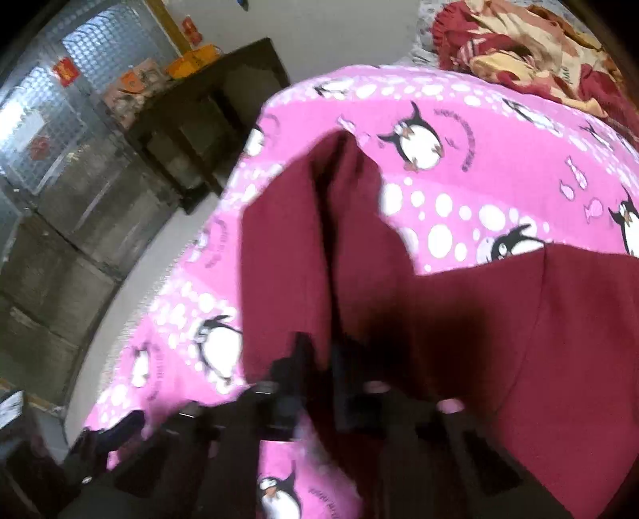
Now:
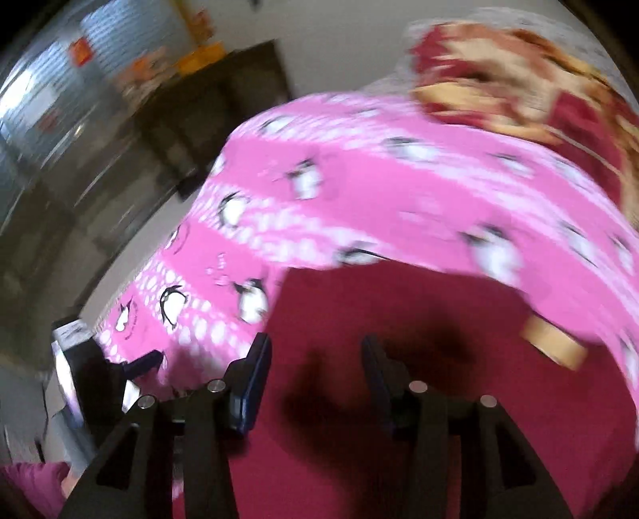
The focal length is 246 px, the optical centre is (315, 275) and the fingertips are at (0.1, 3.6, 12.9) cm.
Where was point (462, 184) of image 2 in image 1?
[594, 156]
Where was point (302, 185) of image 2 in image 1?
[410, 151]
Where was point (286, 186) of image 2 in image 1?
[385, 153]
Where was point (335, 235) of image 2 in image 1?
[485, 218]
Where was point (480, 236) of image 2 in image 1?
[625, 216]
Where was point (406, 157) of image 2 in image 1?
[534, 122]
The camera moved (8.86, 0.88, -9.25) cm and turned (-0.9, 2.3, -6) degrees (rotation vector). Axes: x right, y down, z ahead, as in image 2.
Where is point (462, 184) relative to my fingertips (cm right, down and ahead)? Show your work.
Match in image 1: (594, 156)
Lens distortion: too large to triangulate
Depth by eye: about 17.1 cm
Right of the camera: about 12.5 cm
Down from the camera: about -7.7 cm
Offset = (right, down, depth) - fingertips = (12.5, -7.7, 17.1) - (0.1, 3.6, 12.9) = (12.4, -11.3, 4.2) cm
Between the fingers? no
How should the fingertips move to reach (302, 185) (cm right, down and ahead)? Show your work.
Match in image 1: (410, 151)
Lens distortion: too large to triangulate
Depth by eye: about 24.8 cm
Right of the camera: about -1.3 cm
Down from the camera: about -9.5 cm
Offset = (right, down, depth) - fingertips = (-1.3, -9.5, 24.8) - (0.1, 3.6, 12.9) = (-1.4, -13.1, 11.9) cm
Between the fingers? no
